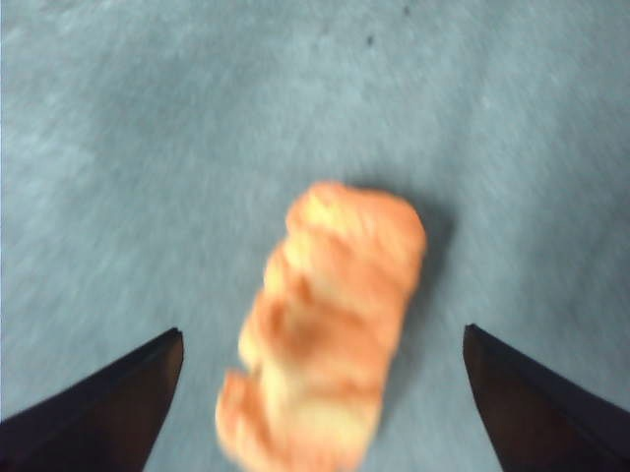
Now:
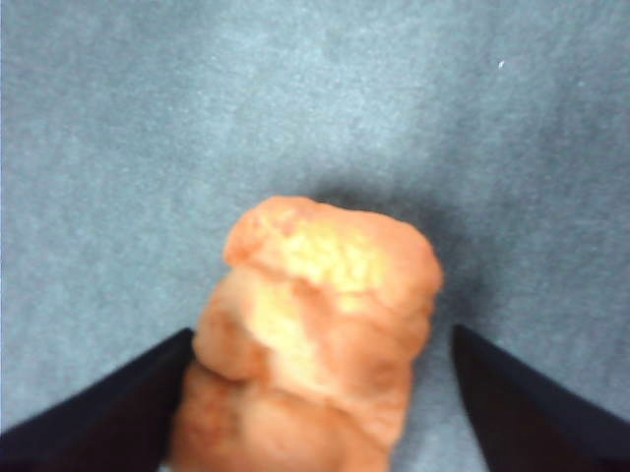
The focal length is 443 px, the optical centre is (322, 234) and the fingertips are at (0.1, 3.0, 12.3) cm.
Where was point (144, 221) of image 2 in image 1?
[234, 210]
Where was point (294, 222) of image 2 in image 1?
[332, 199]
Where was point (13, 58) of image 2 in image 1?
[154, 101]
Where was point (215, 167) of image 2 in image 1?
[283, 173]
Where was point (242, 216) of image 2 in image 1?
[299, 197]
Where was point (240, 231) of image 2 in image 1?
[298, 207]
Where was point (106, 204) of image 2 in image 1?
[209, 197]
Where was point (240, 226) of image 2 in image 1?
[298, 204]
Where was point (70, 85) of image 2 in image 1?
[190, 118]
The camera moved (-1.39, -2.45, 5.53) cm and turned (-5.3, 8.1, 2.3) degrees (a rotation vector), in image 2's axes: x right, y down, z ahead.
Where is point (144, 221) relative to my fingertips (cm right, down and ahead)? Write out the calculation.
In image 1: (234, 210)
Lens distortion: small
With the camera's turn undone = (234, 210) rotated by (5.3, -8.1, -2.3) degrees = (164, 172)
Disparity in y = 172 - 221 = -49 px
Pixels from centre = 172 - 234 = -62 px
Depth = (focal length · move down - pixels from centre · move ahead) / disparity = (443 · (-2.45) - (-62) · 5.53) / (-49) = (-1085.35 - (-342.86)) / (-49) = -742.49 / (-49) = 15.2 cm
Right of the camera = (x - centre x) · depth / focal length = (144 - 322) · 15.2 / 443 = -6.1 cm
Down from the camera = (y - centre y) · depth / focal length = (221 - 234) · 15.2 / 443 = -0.4 cm
From the fingertips = (right, down, depth) - fingertips = (-6.1, -0.4, 15.2) - (0.1, 3.0, 12.3) = (-6.2, -3.4, 2.9) cm
Is that point where the fingertips would close? no
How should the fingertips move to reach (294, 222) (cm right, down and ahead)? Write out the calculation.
In image 1: (332, 199)
Lens distortion: small
With the camera's turn undone = (332, 199) rotated by (5.3, -8.1, -2.3) degrees = (267, 158)
Disparity in y = 158 - 222 = -64 px
Pixels from centre = 158 - 234 = -76 px
Depth = (focal length · move down - pixels from centre · move ahead) / disparity = (443 · (-2.45) - (-76) · 5.53) / (-64) = (-1085.35 - (-420.28)) / (-64) = -665.07 / (-64) = 10.4 cm
Right of the camera = (x - centre x) · depth / focal length = (294 - 322) · 10.4 / 443 = -0.7 cm
Down from the camera = (y - centre y) · depth / focal length = (222 - 234) · 10.4 / 443 = -0.3 cm
From the fingertips = (right, down, depth) - fingertips = (-0.7, -0.3, 10.4) - (0.1, 3.0, 12.3) = (-0.8, -3.3, -1.9) cm
Is that point where the fingertips would close? no
